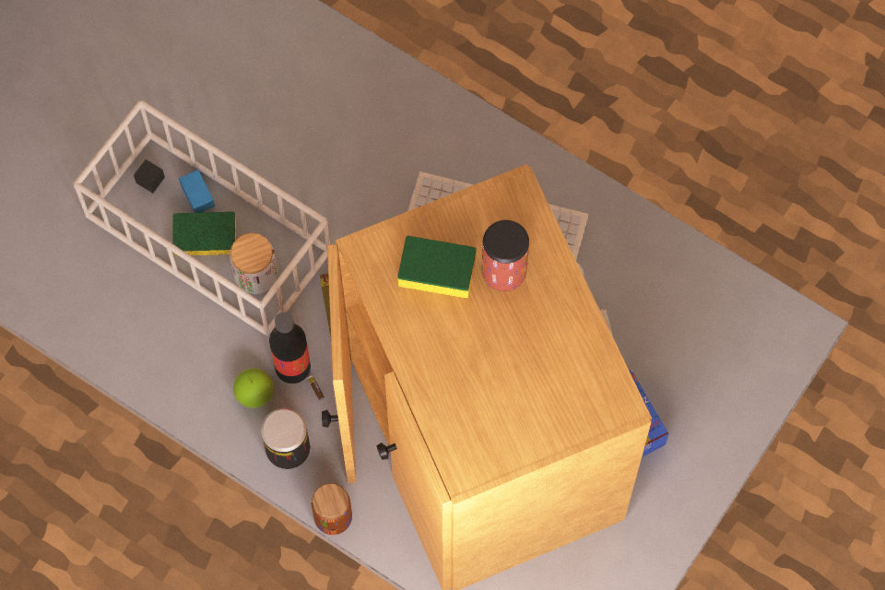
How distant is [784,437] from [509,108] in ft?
3.00

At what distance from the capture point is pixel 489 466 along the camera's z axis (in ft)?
11.08

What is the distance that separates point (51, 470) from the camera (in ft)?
15.72

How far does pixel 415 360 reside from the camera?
3.43m

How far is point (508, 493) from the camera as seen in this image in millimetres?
3430

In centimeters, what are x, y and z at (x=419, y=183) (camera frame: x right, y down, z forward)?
(-3.9, -19.1, 410.1)

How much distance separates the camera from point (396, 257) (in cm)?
348.7

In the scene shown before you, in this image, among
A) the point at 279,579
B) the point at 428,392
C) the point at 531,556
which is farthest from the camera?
the point at 279,579

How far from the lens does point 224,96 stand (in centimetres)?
417.5

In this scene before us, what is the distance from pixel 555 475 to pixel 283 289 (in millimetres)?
791

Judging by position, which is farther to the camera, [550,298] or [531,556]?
[531,556]

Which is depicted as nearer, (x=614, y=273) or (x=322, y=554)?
(x=614, y=273)

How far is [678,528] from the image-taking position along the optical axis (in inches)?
153.70

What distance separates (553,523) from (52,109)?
3.883 feet

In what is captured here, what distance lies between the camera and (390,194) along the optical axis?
4.11 metres

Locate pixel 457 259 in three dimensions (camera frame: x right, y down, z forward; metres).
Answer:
(0.022, -0.051, 3.447)

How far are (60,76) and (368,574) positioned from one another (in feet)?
3.94
